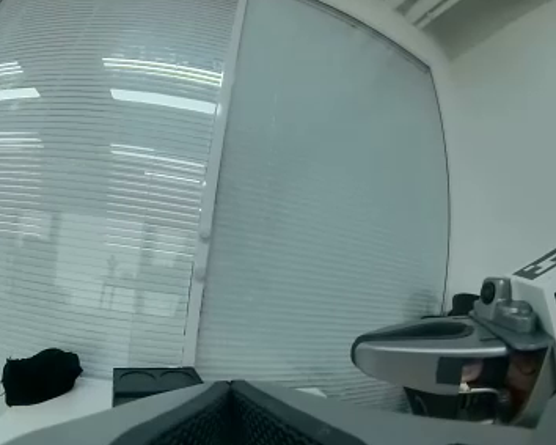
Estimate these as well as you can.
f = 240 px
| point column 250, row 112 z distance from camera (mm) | 739 |
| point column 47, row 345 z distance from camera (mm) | 385 |
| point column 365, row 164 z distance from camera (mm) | 889 |
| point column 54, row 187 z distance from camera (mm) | 470 |
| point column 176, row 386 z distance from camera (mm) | 387 |
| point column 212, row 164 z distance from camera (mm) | 654 |
